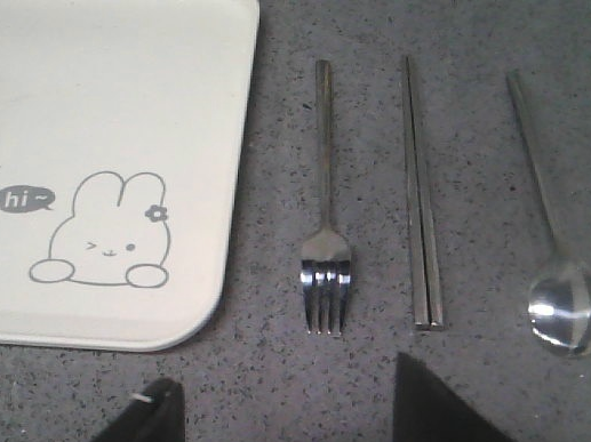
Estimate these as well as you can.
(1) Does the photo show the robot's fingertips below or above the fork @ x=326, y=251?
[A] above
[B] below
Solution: [B] below
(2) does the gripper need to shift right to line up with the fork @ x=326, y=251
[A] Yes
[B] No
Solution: [A] Yes
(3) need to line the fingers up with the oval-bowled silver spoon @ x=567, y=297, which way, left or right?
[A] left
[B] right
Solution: [B] right
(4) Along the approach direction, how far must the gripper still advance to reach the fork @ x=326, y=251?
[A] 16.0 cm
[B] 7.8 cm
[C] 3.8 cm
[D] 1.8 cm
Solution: [A] 16.0 cm
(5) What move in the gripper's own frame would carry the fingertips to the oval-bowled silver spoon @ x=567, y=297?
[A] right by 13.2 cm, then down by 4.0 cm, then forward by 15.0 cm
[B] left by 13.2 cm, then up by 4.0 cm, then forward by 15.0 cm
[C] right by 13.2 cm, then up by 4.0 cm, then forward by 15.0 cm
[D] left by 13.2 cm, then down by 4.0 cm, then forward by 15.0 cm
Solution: [A] right by 13.2 cm, then down by 4.0 cm, then forward by 15.0 cm
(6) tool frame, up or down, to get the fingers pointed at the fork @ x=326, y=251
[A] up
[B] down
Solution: [B] down
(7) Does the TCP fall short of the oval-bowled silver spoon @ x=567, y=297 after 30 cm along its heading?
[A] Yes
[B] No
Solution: [B] No
